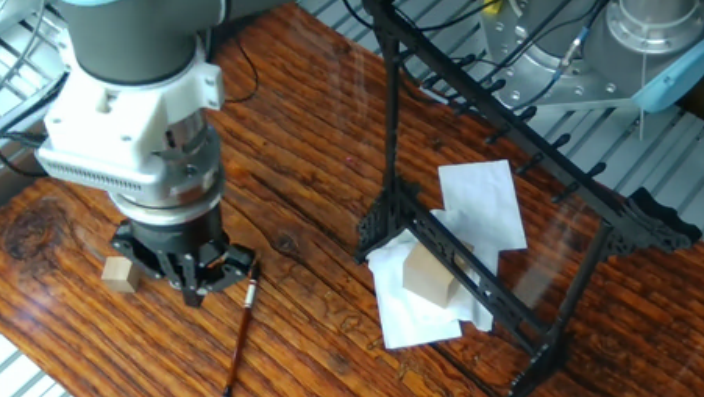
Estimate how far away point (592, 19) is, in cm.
89.9
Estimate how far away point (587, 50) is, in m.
0.922
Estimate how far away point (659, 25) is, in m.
0.798
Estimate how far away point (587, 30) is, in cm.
90.7
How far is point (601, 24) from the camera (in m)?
0.892
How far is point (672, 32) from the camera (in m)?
0.807
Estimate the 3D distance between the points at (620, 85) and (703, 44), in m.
0.108
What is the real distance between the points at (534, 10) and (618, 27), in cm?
16.5
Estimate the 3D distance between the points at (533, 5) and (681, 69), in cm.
23.7
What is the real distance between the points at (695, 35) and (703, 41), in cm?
2.5
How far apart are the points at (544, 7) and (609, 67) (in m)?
0.125
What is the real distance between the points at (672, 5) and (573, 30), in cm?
17.4
